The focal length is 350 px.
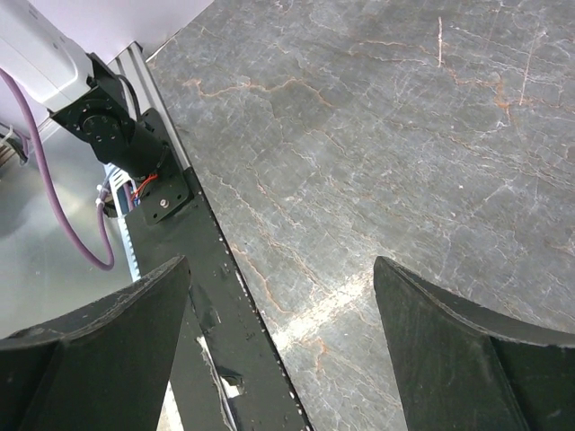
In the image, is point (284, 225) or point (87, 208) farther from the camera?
point (87, 208)

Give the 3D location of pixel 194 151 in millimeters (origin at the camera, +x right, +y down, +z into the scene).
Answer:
(-122, -87, 468)

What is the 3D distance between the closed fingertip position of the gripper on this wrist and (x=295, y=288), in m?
0.193

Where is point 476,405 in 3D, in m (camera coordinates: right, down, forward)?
(0.039, 0.039, 0.071)

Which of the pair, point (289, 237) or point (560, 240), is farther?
point (289, 237)

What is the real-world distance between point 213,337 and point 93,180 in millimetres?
346

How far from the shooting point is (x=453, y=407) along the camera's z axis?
0.264 ft

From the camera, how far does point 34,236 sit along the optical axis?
0.555 meters

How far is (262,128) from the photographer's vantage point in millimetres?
430

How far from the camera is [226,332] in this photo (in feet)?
1.137

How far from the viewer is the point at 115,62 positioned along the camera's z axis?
656mm

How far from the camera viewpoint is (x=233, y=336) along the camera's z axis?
0.342m

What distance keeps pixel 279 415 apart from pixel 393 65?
0.366 m

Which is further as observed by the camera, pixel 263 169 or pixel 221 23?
pixel 221 23

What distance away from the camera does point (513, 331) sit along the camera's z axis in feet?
0.232

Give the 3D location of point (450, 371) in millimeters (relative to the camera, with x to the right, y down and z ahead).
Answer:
(39, 36, 81)

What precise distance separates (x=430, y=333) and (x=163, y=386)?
8.8cm

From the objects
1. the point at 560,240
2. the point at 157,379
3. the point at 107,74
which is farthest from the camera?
the point at 107,74

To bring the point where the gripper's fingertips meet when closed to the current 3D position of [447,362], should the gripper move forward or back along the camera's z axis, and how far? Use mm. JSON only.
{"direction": "back", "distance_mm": 66}

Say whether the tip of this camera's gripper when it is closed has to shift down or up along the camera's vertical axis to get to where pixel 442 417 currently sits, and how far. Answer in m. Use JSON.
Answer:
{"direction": "down", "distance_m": 0.029}

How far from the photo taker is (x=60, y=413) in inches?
2.56

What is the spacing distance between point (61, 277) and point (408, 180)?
47.4cm

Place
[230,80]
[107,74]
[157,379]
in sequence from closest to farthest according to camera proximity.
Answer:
[157,379], [107,74], [230,80]

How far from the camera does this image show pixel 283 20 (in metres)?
0.492

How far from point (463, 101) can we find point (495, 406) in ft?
1.087

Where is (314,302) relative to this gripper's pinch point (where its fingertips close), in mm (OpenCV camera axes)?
(28, 58, 174)

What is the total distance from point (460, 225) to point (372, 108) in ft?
0.514
